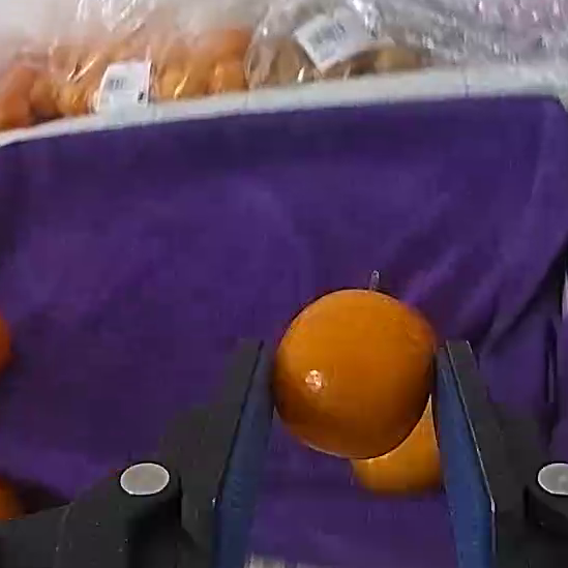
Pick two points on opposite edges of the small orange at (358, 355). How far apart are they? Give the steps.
Real size ≈ 3.2 cm
Edge pixels: (326, 454), (380, 293)
Apparent size = √((380 - 326)² + (454 - 293)²) = 170 px
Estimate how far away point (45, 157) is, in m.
0.36
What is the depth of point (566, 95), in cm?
29.9
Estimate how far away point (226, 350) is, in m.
0.25
